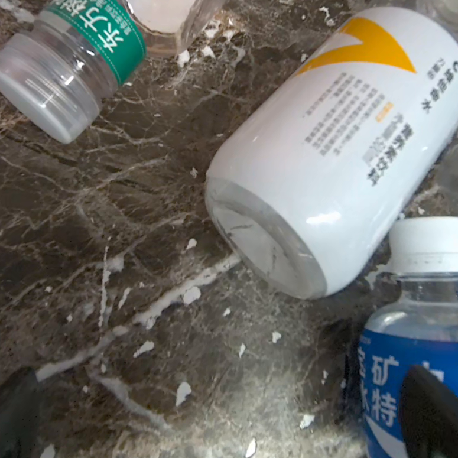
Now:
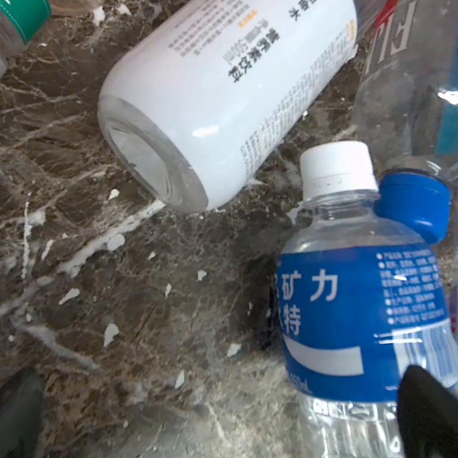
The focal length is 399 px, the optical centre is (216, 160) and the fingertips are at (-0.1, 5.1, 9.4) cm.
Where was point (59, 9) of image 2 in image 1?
[149, 51]
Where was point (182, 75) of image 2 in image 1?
[313, 171]
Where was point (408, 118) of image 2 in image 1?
out of view
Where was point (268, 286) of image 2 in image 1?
[344, 354]
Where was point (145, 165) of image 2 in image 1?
[247, 238]
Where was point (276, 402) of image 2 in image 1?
out of view
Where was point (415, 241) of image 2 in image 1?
out of view
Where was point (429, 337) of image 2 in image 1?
out of view
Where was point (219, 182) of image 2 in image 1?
[340, 274]
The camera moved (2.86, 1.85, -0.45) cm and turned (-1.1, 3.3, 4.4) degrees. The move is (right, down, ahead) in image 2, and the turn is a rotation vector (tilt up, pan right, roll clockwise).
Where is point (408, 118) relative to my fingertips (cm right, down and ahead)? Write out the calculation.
Same point in image 1: out of view, so can't triangulate
Depth ≈ 18.2 cm
Right of the camera = (x − centre x) × depth / focal length = (408 − 216) × 18.2 / 399 = 8.8 cm
Down from the camera = (y − centre y) × depth / focal length = (118 − 160) × 18.2 / 399 = -1.9 cm
Offset = (right, down, depth) − fingertips = (8.8, -1.9, 18.2) − (-0.1, 5.1, 9.4) = (8.9, -7.0, 8.8) cm
Between the fingers? no
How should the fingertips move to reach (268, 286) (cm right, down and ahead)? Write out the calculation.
Same point in image 1: (344, 354)
Lens distortion: small
Corrected for the turn = (344, 354) rotated by (1.1, -3.3, -4.4) degrees = (332, 332)
Shift in x = 332 − 268 = 64 px
Pixels from centre = 332 − 216 = 116 px
Depth = (focal length × move right − pixels from centre × move ahead) / shift = (399 × 2.86 − 116 × (-0.45)) / 64 = (1141.14 − (-52.2)) / 64 = 1193.34 / 64 = 18.6 cm
Right of the camera ≈ 2.4 cm
Down from the camera ≈ 5.5 cm
Offset = (right, down, depth) − fingertips = (2.4, 5.5, 18.6) − (-0.1, 5.1, 9.4) = (2.5, 0.4, 9.2) cm
Between the fingers? no
